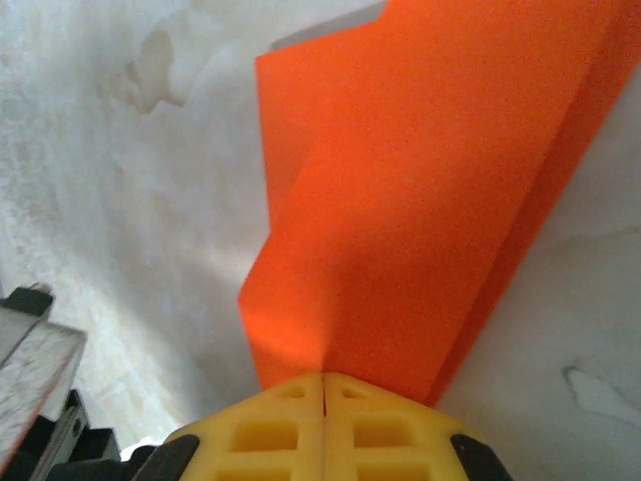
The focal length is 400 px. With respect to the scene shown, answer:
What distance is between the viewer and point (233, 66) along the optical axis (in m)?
0.111

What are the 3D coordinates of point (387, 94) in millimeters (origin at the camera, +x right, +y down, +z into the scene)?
(12, -26, 69)

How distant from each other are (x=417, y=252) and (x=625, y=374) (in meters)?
0.037

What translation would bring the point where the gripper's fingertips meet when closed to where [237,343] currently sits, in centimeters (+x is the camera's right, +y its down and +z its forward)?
(-3.0, 0.0, 4.7)

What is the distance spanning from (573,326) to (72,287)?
31.3 cm

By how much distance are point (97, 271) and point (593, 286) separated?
24.9 cm

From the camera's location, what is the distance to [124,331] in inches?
8.84

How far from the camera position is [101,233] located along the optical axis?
0.711 feet

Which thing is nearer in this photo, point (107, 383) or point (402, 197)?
point (402, 197)

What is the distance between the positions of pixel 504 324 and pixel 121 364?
23.8cm

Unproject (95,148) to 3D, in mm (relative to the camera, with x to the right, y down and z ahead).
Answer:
(-114, -48, 197)

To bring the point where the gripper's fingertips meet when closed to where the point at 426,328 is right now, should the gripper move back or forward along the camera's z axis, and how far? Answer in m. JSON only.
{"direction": "back", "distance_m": 0.019}

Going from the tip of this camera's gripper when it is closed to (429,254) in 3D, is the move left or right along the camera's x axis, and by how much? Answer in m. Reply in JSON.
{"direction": "right", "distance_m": 0.019}

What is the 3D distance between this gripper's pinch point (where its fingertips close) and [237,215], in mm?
60

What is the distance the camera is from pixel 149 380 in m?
0.212

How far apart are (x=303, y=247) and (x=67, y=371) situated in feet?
0.184

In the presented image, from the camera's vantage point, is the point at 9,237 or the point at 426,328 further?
the point at 9,237

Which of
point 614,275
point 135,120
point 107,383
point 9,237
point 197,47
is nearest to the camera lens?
point 614,275

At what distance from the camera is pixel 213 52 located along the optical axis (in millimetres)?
116

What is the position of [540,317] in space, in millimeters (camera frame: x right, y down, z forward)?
(38, 13, 68)

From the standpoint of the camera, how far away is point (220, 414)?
7.1cm

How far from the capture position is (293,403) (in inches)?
2.95

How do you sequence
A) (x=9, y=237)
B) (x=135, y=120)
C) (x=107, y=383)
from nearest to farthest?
(x=135, y=120)
(x=107, y=383)
(x=9, y=237)

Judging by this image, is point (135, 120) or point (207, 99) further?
point (135, 120)

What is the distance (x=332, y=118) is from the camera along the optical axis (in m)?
0.077

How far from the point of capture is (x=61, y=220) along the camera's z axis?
0.270 m

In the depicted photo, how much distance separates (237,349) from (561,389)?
10.3 cm
